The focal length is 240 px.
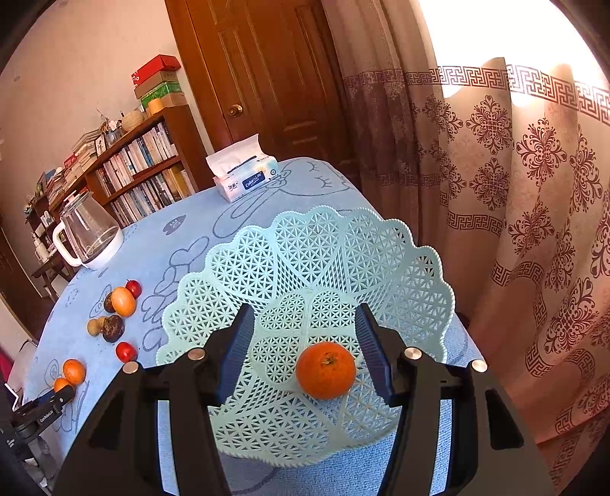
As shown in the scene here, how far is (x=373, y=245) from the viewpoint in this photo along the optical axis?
19.8 cm

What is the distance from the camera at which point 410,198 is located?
2.822ft

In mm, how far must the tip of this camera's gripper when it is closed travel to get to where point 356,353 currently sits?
67

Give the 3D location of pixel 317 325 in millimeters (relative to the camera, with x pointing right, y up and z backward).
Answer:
(12, -64, -190)

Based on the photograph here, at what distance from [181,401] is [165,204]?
1.422m

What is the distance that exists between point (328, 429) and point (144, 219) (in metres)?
0.684

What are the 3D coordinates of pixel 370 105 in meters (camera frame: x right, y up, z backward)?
(0.247, 0.526, -0.716)

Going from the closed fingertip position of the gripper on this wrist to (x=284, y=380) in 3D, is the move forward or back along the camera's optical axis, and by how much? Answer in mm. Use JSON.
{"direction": "forward", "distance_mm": 29}

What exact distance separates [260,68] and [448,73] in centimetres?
96.3

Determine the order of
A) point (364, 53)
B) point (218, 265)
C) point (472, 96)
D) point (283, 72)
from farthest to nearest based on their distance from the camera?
point (283, 72), point (364, 53), point (472, 96), point (218, 265)

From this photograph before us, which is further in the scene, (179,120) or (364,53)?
(179,120)

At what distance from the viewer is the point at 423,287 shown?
143 mm

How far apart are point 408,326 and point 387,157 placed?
82.0 centimetres

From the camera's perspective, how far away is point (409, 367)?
2.67 inches

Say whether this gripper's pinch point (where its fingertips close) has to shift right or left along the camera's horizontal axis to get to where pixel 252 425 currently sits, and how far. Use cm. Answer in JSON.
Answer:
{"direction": "left", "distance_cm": 3.3}

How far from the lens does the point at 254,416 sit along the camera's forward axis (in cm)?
12.6

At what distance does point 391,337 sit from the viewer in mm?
85

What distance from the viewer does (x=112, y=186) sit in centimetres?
111.0

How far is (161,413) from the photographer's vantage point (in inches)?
5.75

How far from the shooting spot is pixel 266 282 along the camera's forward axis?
235 mm

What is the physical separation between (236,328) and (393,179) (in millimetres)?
910

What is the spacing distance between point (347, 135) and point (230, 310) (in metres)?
1.179

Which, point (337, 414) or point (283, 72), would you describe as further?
point (283, 72)

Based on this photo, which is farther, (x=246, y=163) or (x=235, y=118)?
(x=235, y=118)

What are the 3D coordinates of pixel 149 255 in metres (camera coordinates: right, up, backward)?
(-0.297, -0.012, -0.384)

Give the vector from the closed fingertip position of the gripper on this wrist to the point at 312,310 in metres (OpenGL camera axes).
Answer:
(0.007, -0.017, -0.075)

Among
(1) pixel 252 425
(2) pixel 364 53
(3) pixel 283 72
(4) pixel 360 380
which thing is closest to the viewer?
(1) pixel 252 425
